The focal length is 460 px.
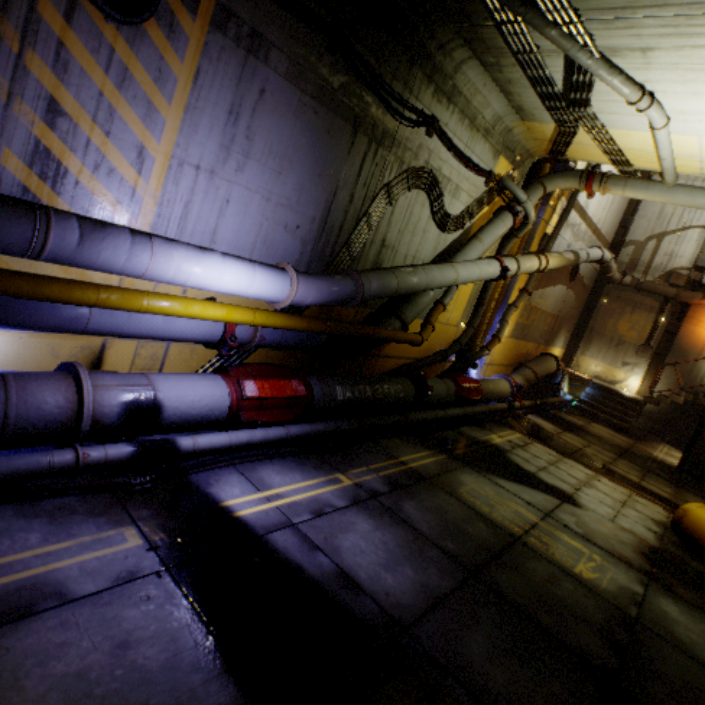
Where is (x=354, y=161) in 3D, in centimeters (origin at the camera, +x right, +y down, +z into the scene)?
(3, -331, 771)

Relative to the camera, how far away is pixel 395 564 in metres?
5.14

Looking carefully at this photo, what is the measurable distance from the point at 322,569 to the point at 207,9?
6.25 meters

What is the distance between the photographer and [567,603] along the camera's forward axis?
222 inches

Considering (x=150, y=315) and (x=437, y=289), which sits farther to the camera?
(x=437, y=289)

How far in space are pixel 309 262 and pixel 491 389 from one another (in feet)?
25.7

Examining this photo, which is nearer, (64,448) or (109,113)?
(64,448)

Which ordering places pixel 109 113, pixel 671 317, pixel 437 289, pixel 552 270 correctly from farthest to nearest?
pixel 671 317, pixel 552 270, pixel 437 289, pixel 109 113

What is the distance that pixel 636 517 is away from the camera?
9.29 m

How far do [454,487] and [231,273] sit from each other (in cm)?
485

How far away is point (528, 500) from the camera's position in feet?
26.8

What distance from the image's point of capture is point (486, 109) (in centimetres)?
990

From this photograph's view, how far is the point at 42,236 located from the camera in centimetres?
379

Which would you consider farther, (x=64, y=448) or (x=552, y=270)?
(x=552, y=270)

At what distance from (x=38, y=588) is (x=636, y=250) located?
2460cm

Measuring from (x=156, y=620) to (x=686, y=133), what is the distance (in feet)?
36.4

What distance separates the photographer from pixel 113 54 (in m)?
4.58

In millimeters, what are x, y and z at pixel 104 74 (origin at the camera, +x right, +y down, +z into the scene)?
(-2617, -2939, 4603)

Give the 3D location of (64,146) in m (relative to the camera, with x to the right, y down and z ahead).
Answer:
(-3.02, -2.16, 4.62)

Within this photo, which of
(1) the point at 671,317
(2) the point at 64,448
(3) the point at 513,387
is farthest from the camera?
(1) the point at 671,317

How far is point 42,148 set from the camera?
14.7 feet

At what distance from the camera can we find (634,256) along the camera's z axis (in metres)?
21.5

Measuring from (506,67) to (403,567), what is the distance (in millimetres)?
8596
